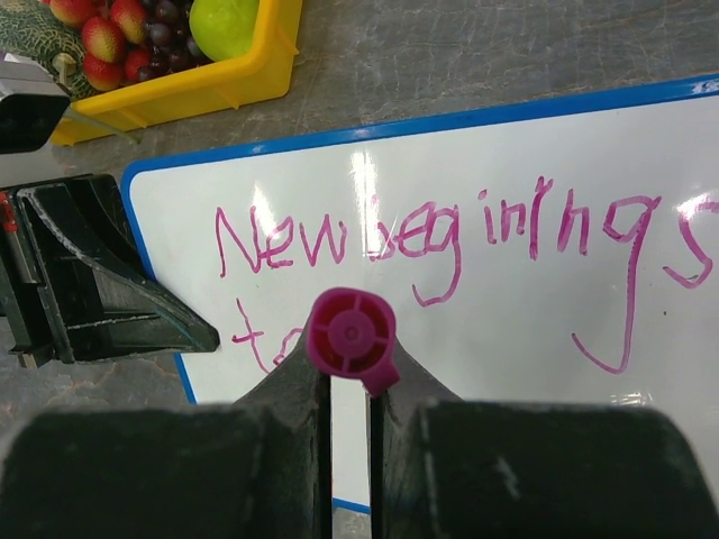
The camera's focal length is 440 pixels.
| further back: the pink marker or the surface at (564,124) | surface at (564,124) |
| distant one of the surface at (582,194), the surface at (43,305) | surface at (43,305) |
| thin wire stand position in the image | Not in frame. |
